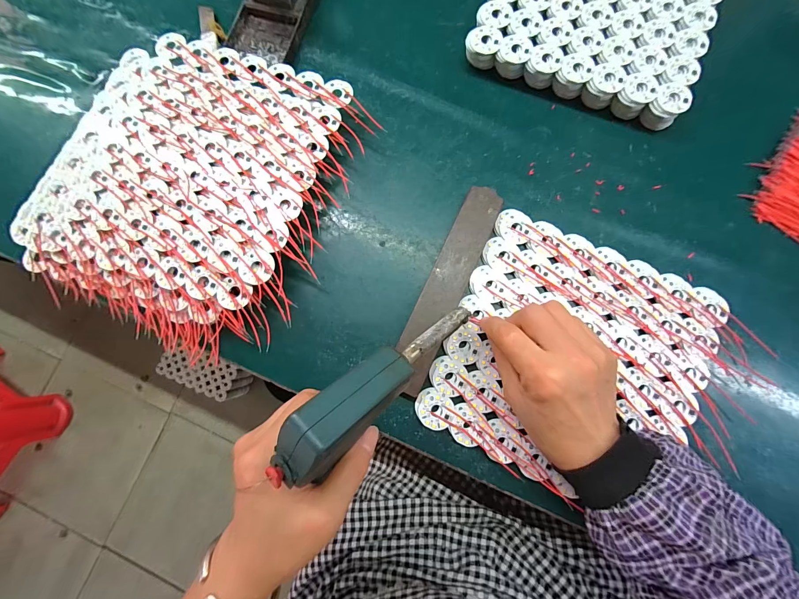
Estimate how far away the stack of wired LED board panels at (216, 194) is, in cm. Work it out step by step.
Edge pixels: (311, 70), (173, 349)
True span ≈ 30.0 cm
Span in pixels = √((311 − 173)² + (349 − 70)²) = 311 px
Focal length ≈ 340 px
Depth = focal length × true span / span in pixels = 340 × 30.0 / 311 = 32.8 cm
